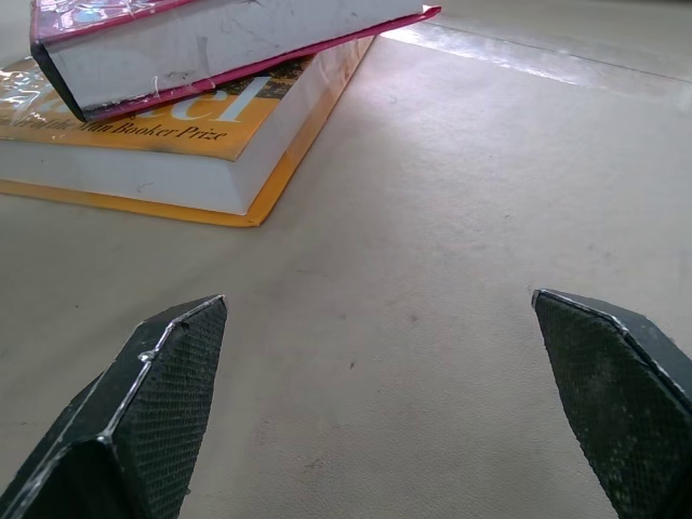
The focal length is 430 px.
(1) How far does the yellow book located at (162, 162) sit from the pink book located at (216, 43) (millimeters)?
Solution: 55 millimeters
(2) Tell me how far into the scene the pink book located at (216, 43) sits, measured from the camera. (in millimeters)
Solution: 170 millimeters
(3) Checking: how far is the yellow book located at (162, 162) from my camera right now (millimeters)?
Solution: 158 millimeters
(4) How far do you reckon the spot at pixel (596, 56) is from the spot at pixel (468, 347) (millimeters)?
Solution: 227 millimeters
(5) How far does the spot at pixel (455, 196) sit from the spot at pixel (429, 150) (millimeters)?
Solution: 35 millimeters
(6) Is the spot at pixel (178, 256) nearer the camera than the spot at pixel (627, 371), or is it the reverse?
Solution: the spot at pixel (627, 371)
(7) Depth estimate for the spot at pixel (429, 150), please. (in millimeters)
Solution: 198 millimeters
